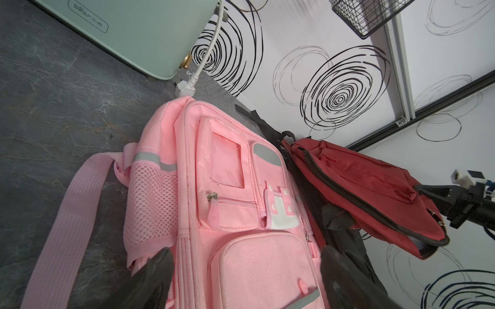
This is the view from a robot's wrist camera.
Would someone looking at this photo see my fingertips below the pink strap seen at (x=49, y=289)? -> No.
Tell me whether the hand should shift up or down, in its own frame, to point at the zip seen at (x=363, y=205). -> To aim directly at the zip seen at (x=363, y=205), the end effector must shift, in its own frame, down.
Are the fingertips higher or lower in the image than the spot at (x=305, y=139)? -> The fingertips are lower in the image.
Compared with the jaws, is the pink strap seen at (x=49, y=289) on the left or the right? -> Left, I think.
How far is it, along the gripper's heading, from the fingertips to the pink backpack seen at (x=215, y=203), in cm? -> About 8.9 centimetres along the axis.
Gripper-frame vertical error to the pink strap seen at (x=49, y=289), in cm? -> The up/down offset of the pink strap seen at (x=49, y=289) from the tool axis, in the end effector's frame, is 4.8 centimetres down.
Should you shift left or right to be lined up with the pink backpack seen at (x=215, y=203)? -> Hmm, left.
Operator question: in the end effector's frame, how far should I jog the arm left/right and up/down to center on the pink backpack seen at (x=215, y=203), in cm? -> Go 3.4 centimetres to the left and 4.4 centimetres down.
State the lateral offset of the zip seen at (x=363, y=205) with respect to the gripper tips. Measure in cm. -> 24.5 centimetres to the right, roughly.
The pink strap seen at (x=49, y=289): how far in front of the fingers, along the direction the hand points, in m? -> 0.008 metres ahead.
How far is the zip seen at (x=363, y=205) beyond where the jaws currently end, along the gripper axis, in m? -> The zip seen at (x=363, y=205): 0.214 metres.
